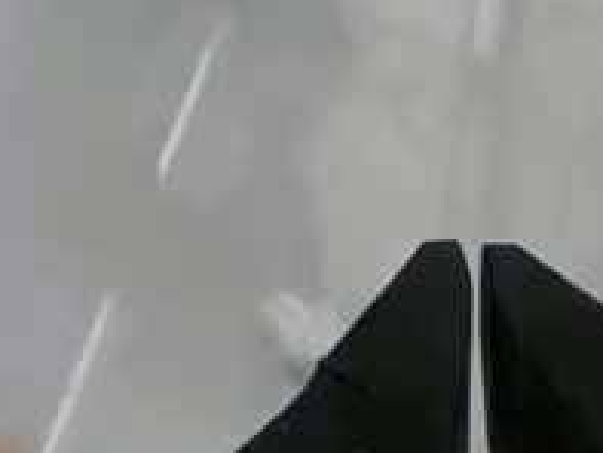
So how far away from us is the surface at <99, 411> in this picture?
0.256 meters

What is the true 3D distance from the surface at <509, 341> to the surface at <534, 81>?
0.277 meters

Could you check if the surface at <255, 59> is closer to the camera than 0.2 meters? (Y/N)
N

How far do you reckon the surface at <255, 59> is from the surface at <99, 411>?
0.131 meters

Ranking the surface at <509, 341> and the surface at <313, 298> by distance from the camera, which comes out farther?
The surface at <313, 298>

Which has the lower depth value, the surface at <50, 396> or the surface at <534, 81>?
The surface at <50, 396>

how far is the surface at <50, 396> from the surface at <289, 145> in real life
0.105 meters

